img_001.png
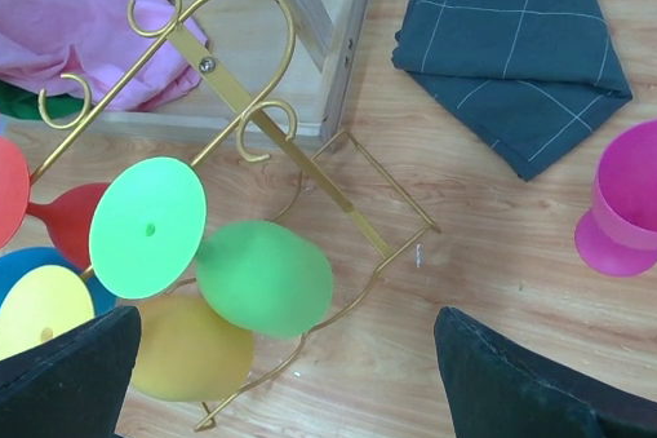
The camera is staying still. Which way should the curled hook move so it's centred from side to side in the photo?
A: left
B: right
B
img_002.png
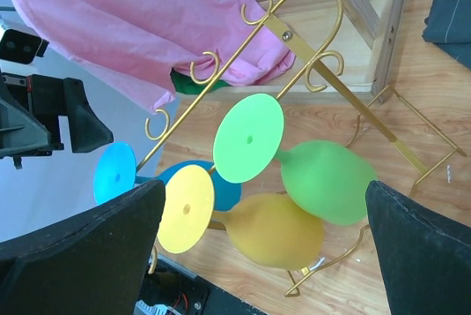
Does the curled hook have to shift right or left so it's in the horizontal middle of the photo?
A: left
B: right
A
